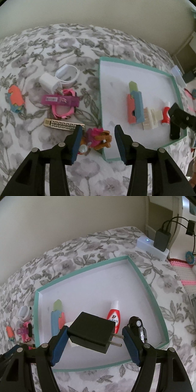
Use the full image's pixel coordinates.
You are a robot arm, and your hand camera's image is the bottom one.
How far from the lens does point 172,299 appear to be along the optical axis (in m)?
0.180

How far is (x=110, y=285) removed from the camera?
22.8 cm

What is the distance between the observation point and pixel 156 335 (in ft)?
0.505

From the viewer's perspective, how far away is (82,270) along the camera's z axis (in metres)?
0.242

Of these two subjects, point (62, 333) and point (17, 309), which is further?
point (17, 309)

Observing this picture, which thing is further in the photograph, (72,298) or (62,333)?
(72,298)

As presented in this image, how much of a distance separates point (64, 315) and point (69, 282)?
0.097 meters

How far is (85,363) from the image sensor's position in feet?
0.514

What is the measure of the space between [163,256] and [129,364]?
12.37 inches

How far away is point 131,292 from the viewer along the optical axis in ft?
0.686

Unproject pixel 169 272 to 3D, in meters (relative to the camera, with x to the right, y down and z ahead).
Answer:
(0.219, -0.073, 0.215)

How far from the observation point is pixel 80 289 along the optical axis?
0.241 meters

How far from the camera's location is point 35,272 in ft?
1.120

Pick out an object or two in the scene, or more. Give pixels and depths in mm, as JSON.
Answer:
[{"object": "teal-rimmed tray", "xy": [141, 277], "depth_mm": 197}, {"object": "red-and-white bottle", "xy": [115, 318], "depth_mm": 170}, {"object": "small black toy car", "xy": [137, 325], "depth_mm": 144}, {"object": "black charger", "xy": [91, 334], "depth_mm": 98}]

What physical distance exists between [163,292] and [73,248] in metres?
0.361

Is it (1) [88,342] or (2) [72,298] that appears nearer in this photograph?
(1) [88,342]

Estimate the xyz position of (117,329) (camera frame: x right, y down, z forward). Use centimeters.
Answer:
(3.8, 6.6, 16.5)

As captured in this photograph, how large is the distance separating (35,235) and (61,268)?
0.304m
